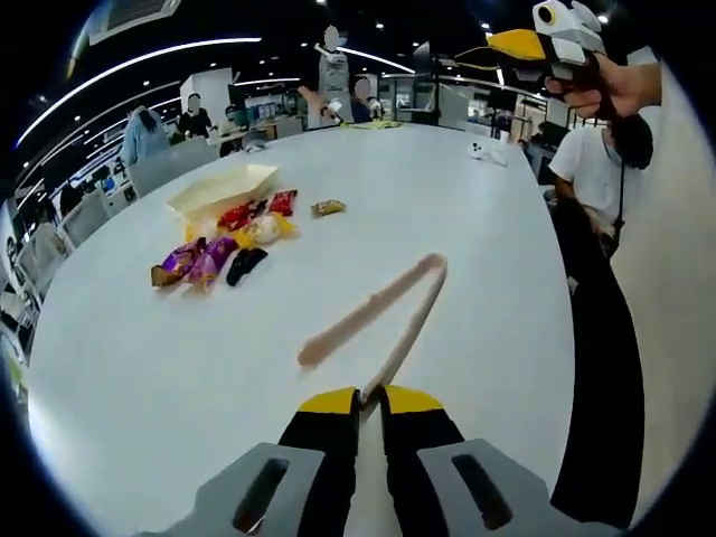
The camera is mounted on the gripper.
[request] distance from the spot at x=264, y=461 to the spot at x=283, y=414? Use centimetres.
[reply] Roughly 7.1 centimetres.
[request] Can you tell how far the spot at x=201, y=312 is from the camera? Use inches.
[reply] Estimated at 6.6 inches.
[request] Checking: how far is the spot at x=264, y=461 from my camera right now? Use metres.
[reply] The depth is 0.047 metres.
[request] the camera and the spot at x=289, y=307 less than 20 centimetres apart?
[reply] Yes.
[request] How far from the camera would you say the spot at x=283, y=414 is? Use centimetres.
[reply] I'd say 11.1 centimetres.
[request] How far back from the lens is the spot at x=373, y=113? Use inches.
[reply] It's 58.9 inches away.
